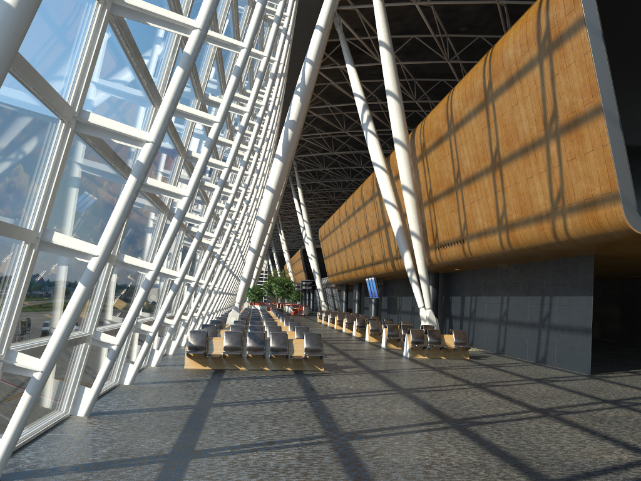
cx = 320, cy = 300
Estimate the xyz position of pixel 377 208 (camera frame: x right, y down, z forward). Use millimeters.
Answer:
(2826, -4547, 27229)

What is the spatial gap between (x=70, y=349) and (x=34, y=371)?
2171 millimetres

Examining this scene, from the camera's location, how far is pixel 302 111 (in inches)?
758

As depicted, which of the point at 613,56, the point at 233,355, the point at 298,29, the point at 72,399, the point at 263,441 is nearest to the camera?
the point at 263,441

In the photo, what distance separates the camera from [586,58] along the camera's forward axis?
10112mm

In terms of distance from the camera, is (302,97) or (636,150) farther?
(302,97)

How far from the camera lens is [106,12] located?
4.92m

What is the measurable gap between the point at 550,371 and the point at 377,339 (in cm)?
905

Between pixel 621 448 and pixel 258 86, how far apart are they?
8.45 m

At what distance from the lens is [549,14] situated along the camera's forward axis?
35.7 feet

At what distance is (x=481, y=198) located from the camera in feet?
51.3

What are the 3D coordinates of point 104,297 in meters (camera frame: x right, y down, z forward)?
(-2.96, -0.04, 7.58)

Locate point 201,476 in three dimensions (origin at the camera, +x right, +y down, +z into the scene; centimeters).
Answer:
(-111, 165, 519)

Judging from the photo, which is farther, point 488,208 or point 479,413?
point 488,208

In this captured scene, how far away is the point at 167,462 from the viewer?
5.58 metres

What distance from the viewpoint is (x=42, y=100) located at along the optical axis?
4374mm

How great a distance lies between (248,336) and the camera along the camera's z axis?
13052 mm

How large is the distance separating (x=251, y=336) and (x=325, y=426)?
237 inches

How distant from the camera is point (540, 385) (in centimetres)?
1178

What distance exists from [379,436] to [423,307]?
52.2ft

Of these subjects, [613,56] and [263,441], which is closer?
[263,441]

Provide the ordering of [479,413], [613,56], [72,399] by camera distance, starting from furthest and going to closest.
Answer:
[613,56]
[479,413]
[72,399]

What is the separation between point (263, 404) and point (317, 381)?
283 cm
